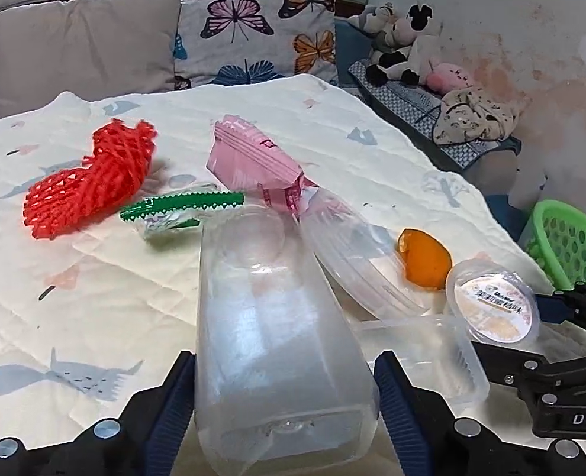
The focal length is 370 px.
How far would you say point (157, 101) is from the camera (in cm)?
41.2

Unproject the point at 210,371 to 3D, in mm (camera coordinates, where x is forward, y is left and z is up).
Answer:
(102, 25, -40)

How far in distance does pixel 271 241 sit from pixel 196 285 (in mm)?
68

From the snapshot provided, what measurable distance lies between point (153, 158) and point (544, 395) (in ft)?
1.090

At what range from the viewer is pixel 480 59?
1047mm

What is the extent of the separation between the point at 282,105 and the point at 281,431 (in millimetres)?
425

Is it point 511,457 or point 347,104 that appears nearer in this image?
point 511,457

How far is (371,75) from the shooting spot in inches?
48.71

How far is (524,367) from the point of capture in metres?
0.140

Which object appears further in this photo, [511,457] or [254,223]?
[254,223]

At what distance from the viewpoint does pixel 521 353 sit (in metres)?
0.150

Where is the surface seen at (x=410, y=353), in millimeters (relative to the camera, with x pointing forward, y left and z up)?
(170, -59, -57)

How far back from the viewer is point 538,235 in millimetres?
314

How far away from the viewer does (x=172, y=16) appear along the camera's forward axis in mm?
862

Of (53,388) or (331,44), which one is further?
(331,44)

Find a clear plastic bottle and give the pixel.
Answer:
(277, 337)

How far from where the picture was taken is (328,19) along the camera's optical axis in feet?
3.532

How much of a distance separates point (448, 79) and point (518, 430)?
46.35 inches
